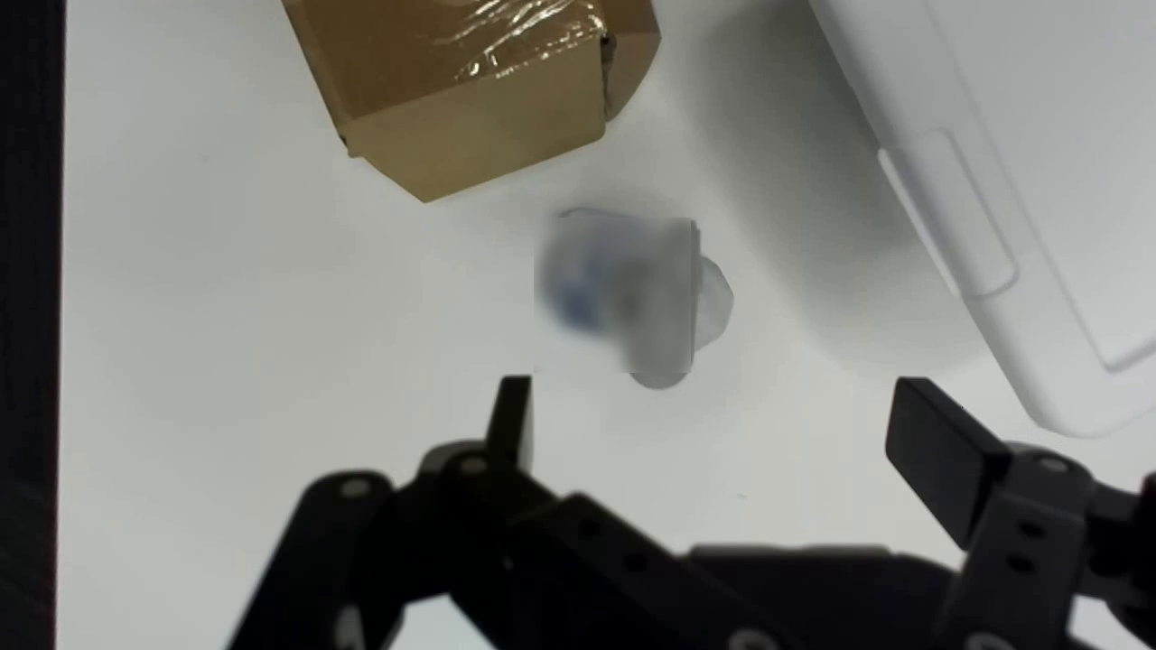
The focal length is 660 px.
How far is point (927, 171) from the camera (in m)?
0.220
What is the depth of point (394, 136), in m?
0.276
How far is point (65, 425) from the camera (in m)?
0.344
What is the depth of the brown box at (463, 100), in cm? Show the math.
Actual size: about 12.7 cm
Opposite edges: (324, 100), (627, 100)
Size in pixels = 627 - 324 = 303 px
Distance = focal length * actual size / size in pixels = 660 * 12.7 / 303 = 27.7 cm
